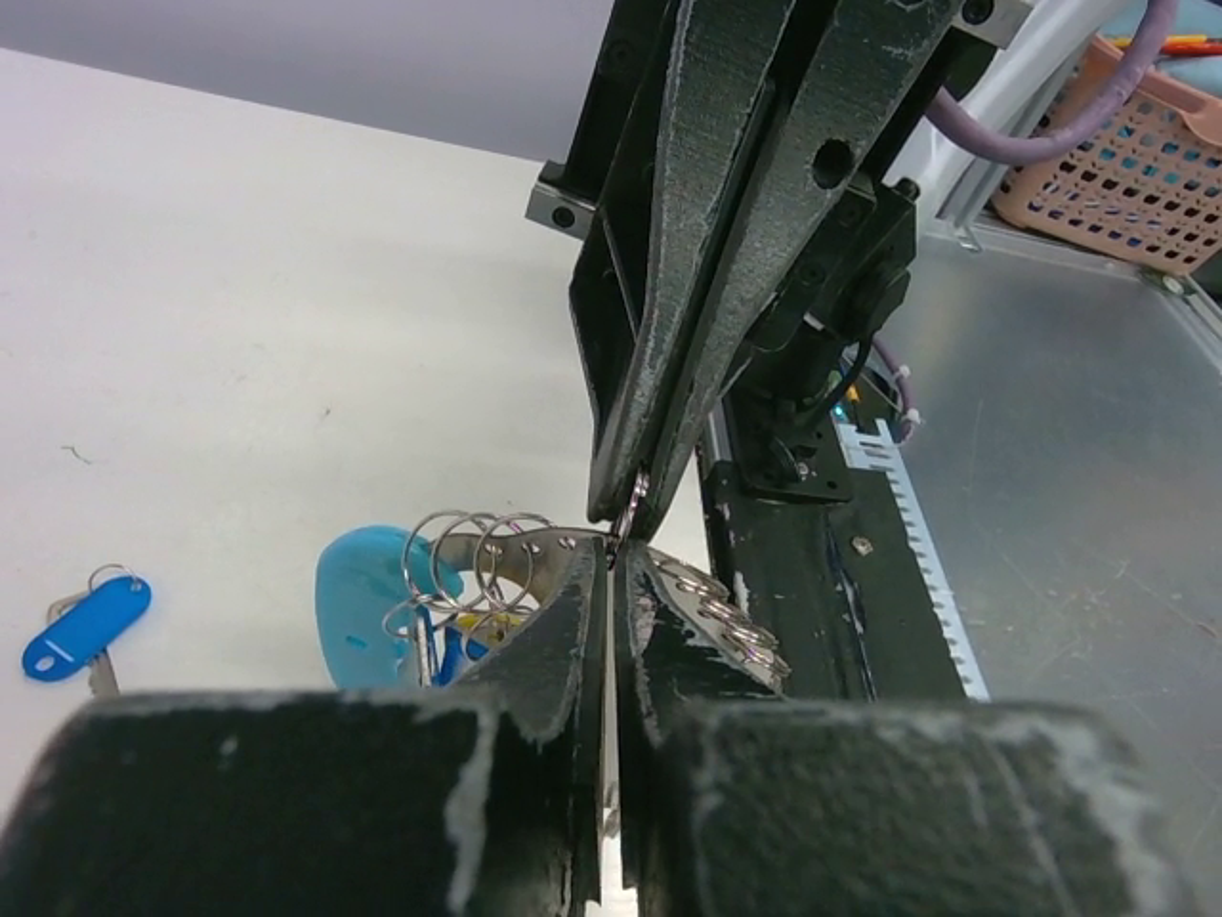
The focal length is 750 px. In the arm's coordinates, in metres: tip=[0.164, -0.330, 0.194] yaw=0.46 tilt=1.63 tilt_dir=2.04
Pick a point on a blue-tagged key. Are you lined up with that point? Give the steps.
Blue-tagged key: at (79, 639)
Where the gripper would land, going straight down: (610, 553)
Error right in the picture ≈ -0.174 m
Error up in the picture ≈ 0.056 m, ignoring height (the point only appears below the landing spot because of the viewpoint)
Picture right, in the arm's axes = (cos(yaw), sin(yaw)) = (cos(0.46), sin(0.46)) = (0.896, 0.444)
Picture up, in the arm's axes = (-sin(yaw), cos(yaw)) = (-0.444, 0.896)
Move = error right * picture right + error up * picture up = -0.174 * (0.896, 0.444) + 0.056 * (-0.444, 0.896) = (-0.181, -0.027) m
Goal = tip + move = (0.164, -0.330) + (-0.181, -0.027) = (-0.017, -0.357) m
Length of the move = sqrt((-0.181)^2 + (-0.027)^2) = 0.183 m
Lined up (within 0.02 m)? 0.183 >= 0.02, so no
